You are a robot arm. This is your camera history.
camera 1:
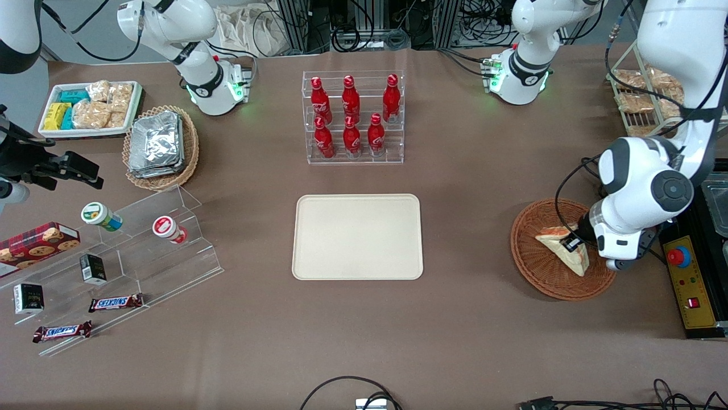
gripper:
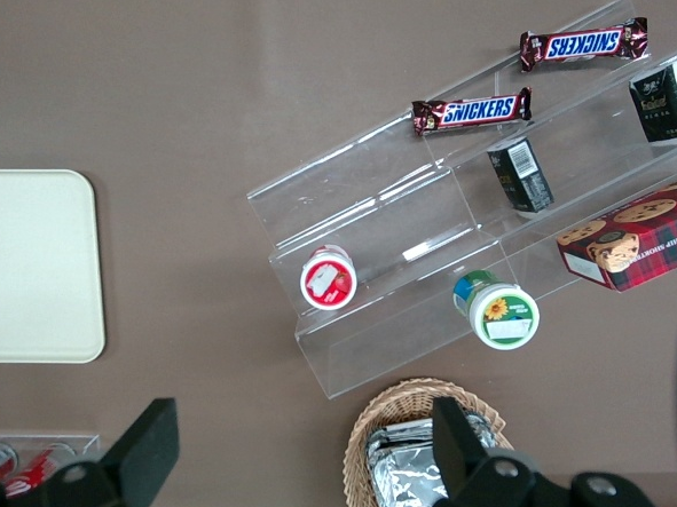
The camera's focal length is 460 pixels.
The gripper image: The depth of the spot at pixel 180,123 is 557 mm.
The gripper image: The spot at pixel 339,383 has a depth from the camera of 511 mm.
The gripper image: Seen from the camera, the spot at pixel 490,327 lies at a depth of 348 mm.
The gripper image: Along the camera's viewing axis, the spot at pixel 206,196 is 572 mm out.
